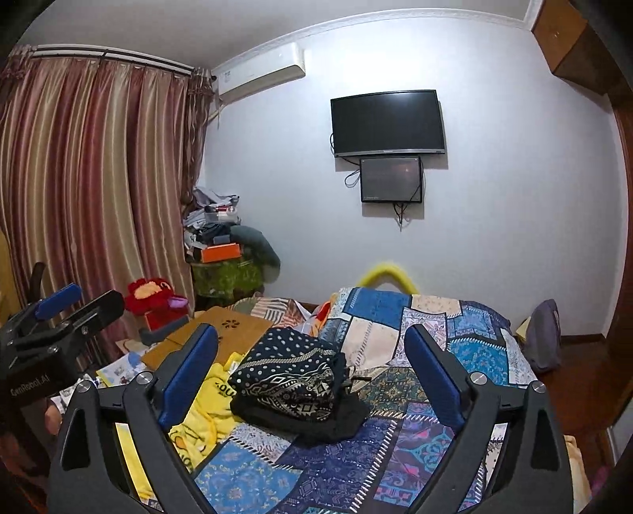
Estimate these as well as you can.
Operator: How far into the scene is the point at <298, 341>, counting from the camera? Measure in cm. Leave out the unit.
Robot: 55.1
Operator: The point at <334, 116> from the point at <503, 186>, distance? Measure in cm. Leave out the unit.
Robot: 118.4
Operator: What's the length of the vector from the point at <130, 286> to the point at <386, 172>? Measure in cm. Leave out the unit.
Robot: 160.6
Operator: Which is nearest the camera out of the point at <386, 172> and the point at <220, 312>?
Robot: point at <220, 312>
Operator: For the point at <334, 116> and the point at <503, 186>, how much farther from the camera is the first? Measure in cm. Leave out the unit.
Robot: 30.9
Operator: Less than 300 cm from the camera: is that where the point at <368, 139> is?
Robot: Yep.
